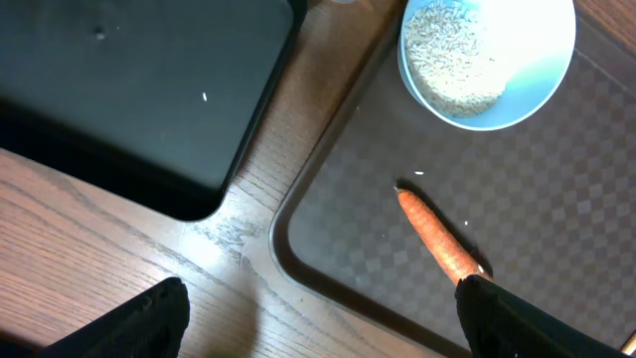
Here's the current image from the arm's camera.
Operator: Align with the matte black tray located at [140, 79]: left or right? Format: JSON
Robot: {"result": "left"}
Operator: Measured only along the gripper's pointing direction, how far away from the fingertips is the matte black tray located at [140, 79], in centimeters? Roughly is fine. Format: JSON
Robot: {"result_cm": 18}
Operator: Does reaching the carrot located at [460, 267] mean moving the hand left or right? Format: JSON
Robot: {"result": "right"}
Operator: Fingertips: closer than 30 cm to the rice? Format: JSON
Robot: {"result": true}
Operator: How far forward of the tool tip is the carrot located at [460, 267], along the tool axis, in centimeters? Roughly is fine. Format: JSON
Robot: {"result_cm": 14}
